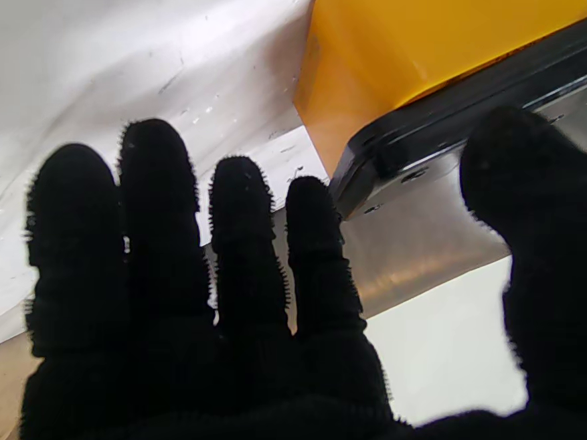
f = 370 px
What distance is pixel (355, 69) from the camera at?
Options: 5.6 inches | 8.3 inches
5.6 inches
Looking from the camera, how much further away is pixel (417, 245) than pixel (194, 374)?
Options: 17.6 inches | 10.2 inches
17.6 inches
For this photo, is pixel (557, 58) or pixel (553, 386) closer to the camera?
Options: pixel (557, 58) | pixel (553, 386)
pixel (553, 386)
